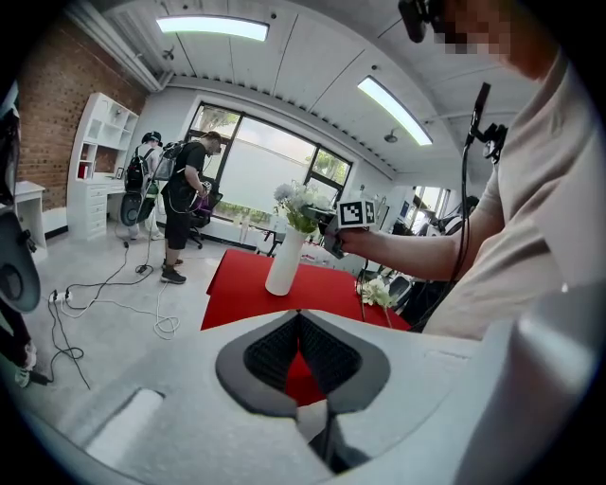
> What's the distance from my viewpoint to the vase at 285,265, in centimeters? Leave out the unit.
45.6
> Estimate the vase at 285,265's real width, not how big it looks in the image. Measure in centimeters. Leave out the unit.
7.7
